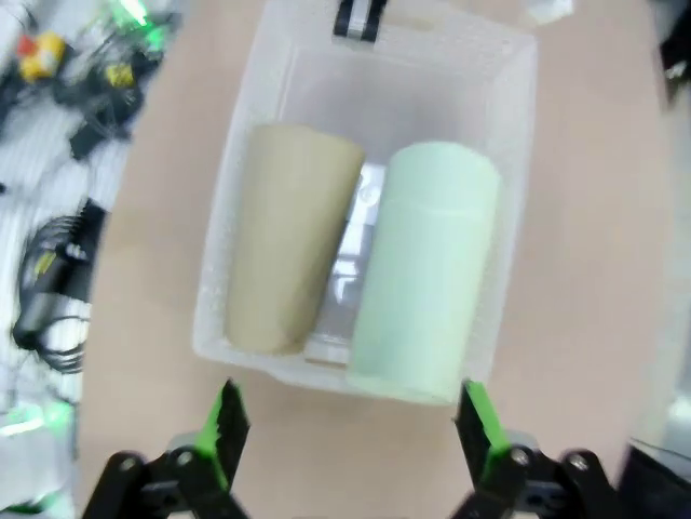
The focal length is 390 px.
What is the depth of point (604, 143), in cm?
33.9
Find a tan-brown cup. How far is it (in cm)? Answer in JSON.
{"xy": [300, 170], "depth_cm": 24.3}
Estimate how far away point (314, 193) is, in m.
0.249
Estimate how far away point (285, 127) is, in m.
0.240
